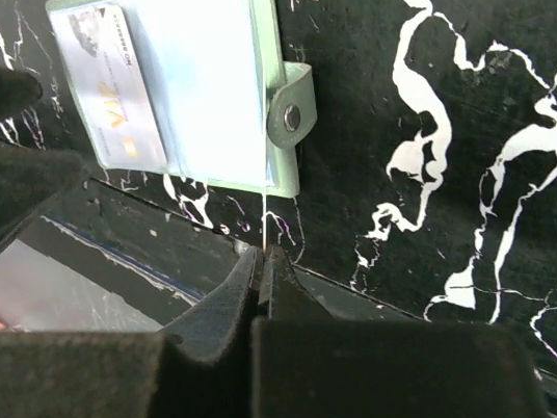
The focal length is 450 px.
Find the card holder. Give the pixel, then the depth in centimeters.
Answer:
(211, 82), 20.7 centimeters

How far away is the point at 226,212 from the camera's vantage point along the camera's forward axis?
0.855 feet

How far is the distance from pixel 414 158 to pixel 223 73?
9.2 cm

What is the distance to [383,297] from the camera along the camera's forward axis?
0.22m

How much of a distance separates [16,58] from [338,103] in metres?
0.26

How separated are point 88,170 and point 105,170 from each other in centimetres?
2.2

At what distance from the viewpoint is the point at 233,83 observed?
7.91 inches

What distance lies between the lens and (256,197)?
9.43 inches

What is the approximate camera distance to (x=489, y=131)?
0.15m

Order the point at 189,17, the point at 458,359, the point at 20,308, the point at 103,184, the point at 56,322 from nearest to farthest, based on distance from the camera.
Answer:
the point at 458,359, the point at 189,17, the point at 103,184, the point at 56,322, the point at 20,308

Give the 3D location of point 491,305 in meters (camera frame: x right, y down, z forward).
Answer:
(0.088, 0.040, 0.185)

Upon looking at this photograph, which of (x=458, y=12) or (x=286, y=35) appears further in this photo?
(x=286, y=35)

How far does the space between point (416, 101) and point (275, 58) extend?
6.0cm

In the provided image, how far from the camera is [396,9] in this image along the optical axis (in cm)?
15.4

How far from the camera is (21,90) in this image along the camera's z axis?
222mm

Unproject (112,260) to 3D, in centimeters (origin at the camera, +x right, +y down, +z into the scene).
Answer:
(-13.6, 4.2, 37.3)

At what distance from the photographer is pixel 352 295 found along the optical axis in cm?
23.1

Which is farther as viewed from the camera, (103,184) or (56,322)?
(56,322)
